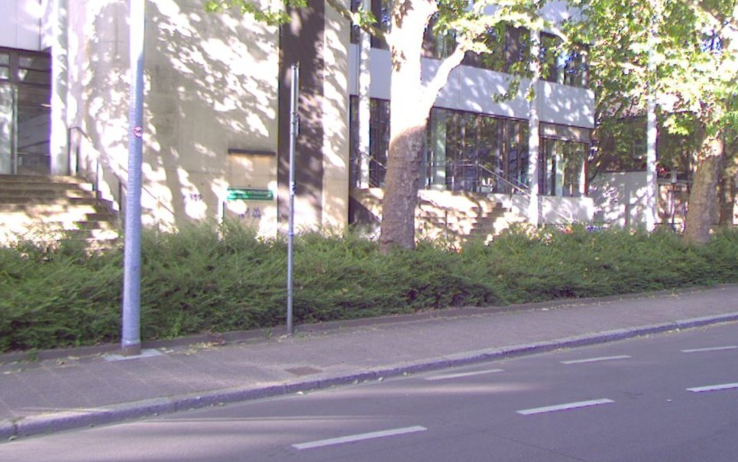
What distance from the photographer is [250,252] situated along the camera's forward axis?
10338 mm

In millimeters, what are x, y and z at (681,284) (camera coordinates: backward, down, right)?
(-15242, 1054, 6365)

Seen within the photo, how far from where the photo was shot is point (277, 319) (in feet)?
31.3

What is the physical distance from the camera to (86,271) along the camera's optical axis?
880 cm

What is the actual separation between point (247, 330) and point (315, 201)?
10.4 m

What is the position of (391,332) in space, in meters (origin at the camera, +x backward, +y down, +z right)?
(-9.61, 1.23, 0.29)

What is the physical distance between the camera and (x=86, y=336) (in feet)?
26.7

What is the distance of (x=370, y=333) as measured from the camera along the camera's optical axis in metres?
9.41

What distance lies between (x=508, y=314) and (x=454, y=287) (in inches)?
34.8

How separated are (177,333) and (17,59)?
18783mm

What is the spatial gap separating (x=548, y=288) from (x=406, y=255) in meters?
3.04

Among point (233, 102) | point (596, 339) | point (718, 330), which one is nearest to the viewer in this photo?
point (596, 339)

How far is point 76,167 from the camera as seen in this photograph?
1668cm

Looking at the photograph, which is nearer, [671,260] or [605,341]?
[605,341]

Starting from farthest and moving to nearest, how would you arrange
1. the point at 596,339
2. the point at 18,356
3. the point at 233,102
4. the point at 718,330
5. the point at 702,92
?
the point at 233,102 → the point at 702,92 → the point at 718,330 → the point at 596,339 → the point at 18,356

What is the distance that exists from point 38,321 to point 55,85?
32.4 feet

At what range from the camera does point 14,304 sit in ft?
25.8

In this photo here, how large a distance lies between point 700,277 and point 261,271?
10104 mm

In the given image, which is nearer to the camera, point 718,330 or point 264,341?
point 264,341

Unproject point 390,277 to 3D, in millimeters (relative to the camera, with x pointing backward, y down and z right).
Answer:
(-10760, 626, 306)

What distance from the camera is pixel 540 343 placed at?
30.8 feet

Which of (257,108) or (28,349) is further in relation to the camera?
(257,108)

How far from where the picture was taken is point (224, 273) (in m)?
9.64
